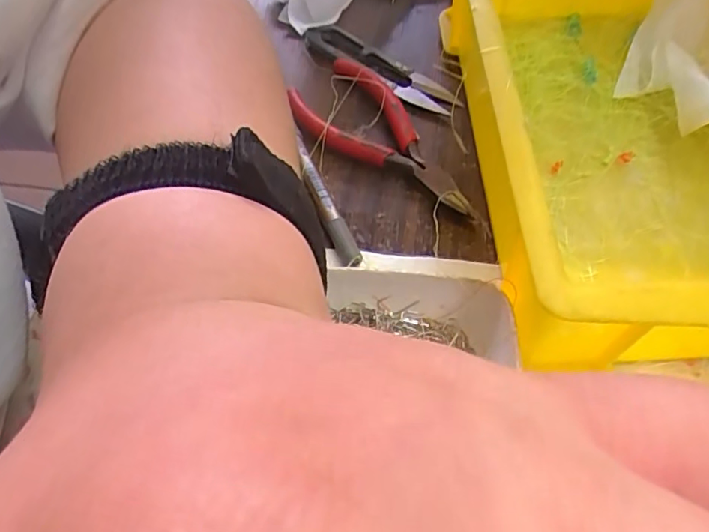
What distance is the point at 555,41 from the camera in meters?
0.304

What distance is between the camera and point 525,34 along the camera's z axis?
0.312 meters

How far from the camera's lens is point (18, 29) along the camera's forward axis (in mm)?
174

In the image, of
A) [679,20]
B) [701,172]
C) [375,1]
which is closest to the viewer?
[701,172]

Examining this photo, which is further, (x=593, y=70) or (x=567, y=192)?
(x=593, y=70)

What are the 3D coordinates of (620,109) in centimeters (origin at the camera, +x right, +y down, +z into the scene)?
(13.6, -8.0, 28.0)

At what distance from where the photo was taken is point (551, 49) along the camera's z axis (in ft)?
0.991

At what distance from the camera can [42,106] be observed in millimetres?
194

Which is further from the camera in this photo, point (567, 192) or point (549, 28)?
point (549, 28)

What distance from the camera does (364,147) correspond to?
27.6 centimetres

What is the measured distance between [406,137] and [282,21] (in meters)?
0.127

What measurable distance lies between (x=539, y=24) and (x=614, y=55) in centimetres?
4.7

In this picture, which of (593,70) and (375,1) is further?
(375,1)

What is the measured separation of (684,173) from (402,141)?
0.135 metres

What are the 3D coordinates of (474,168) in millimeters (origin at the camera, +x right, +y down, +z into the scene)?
(60, -49, 275)

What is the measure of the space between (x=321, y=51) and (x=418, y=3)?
0.238ft

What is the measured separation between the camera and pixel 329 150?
28.5 centimetres

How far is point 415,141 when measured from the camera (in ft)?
0.927

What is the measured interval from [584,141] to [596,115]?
0.063ft

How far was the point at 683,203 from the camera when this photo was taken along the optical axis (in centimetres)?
25.6

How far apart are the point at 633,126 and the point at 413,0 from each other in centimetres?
15.8

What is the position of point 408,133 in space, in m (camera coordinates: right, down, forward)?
(0.027, -0.067, 0.279)

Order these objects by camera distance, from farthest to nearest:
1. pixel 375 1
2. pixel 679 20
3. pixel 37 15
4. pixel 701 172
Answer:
pixel 375 1, pixel 679 20, pixel 701 172, pixel 37 15
